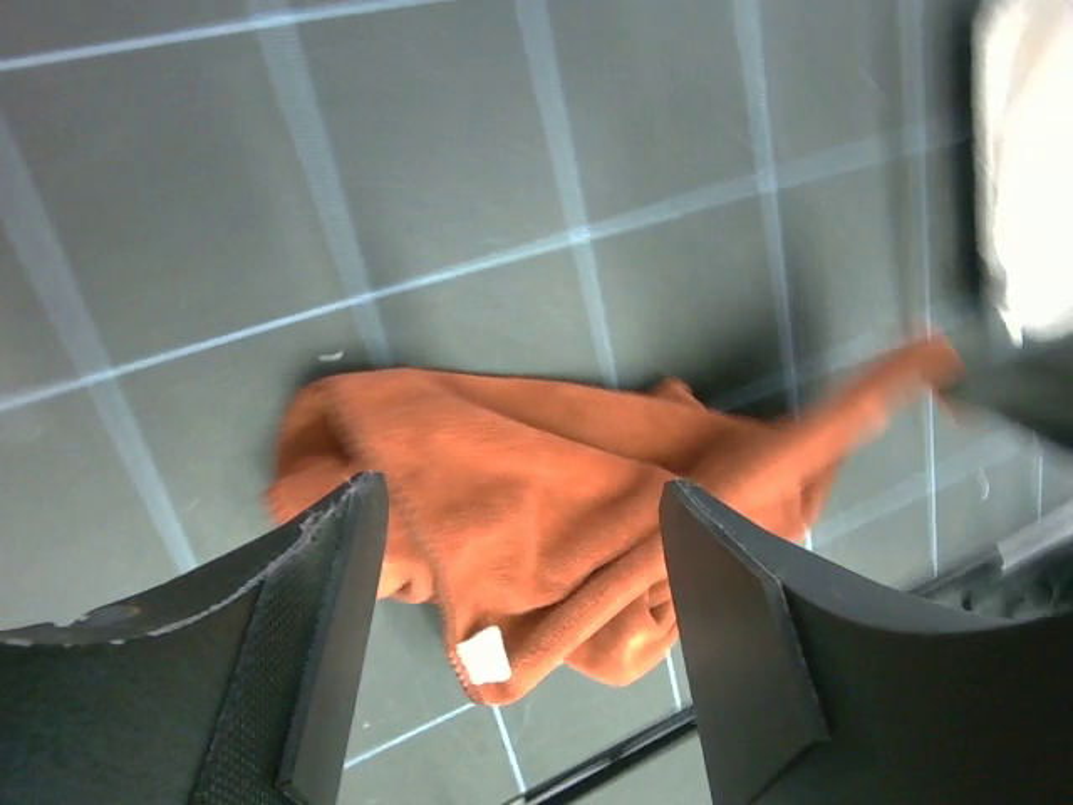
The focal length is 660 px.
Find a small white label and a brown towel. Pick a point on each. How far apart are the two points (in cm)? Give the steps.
Small white label: pixel (482, 653), depth ~ 29.5 cm
Brown towel: pixel (527, 482), depth ~ 28.5 cm
Gap across the image ~ 8.1 cm
Depth gap = 29.5 - 28.5 = 1.0 cm
Total distance = sqrt(gap across the image**2 + depth gap**2) = sqrt(8.1**2 + 1.0**2) = 8.2 cm
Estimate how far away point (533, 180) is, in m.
0.293
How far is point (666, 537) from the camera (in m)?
0.140
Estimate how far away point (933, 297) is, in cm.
39.7
